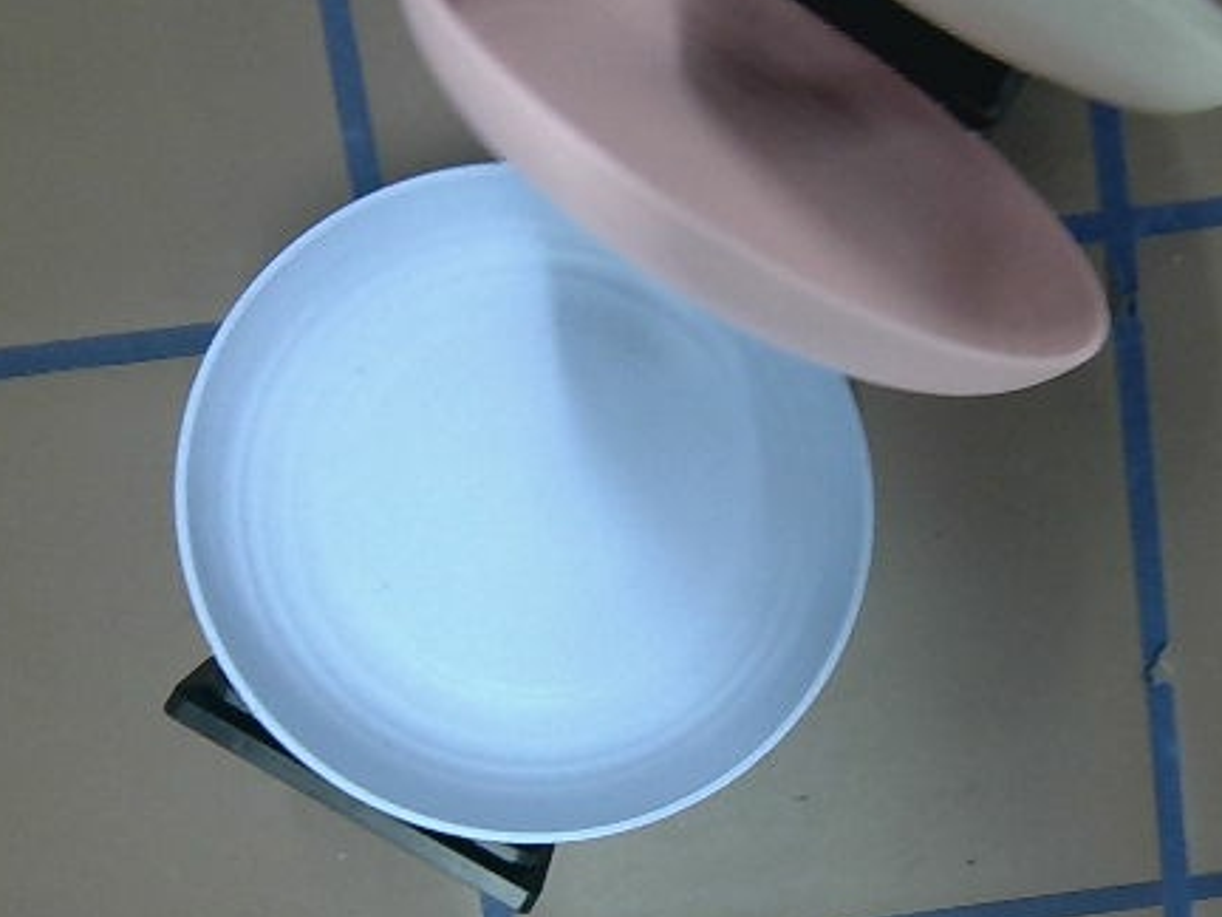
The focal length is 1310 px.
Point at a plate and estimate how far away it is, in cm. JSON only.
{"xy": [527, 527], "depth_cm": 42.0}
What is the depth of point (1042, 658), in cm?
46.1
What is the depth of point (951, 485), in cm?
45.0
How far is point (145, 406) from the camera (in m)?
0.430
